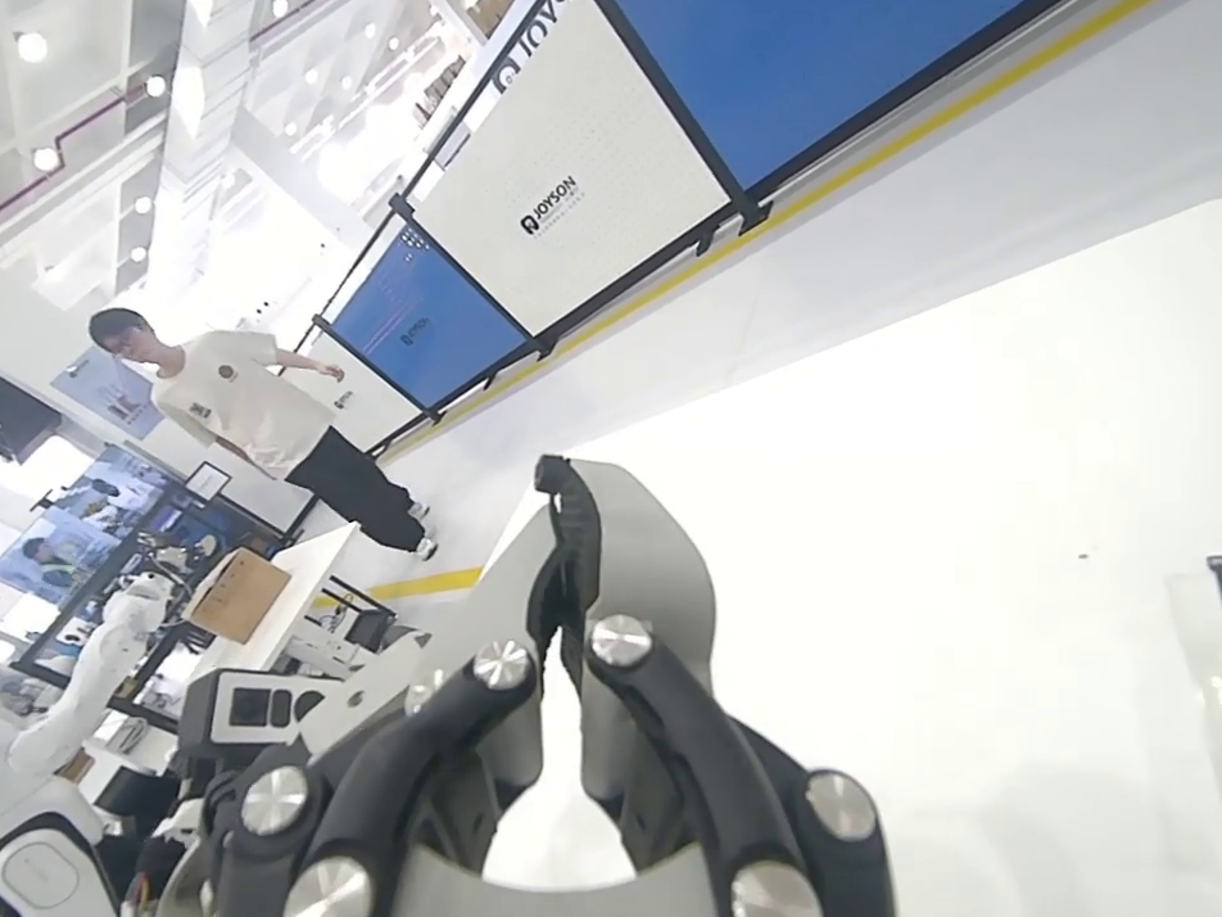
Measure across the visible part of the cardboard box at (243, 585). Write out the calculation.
Real size ≈ 24.3 cm
Edge pixels: (212, 633), (262, 558)
Size in pixels = √((262 - 212)² + (633 - 558)²) = 90 px
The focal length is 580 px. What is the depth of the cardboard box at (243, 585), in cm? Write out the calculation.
Distance from the camera = focal length × real size / size in pixels = 580 × 24.3 / 90 = 156.6 cm
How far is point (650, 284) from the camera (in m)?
2.70
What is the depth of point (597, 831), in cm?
35.5
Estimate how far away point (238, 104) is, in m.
4.28
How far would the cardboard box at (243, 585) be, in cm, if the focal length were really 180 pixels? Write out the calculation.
Distance from the camera = focal length × real size / size in pixels = 180 × 24.3 / 90 = 48.6 cm
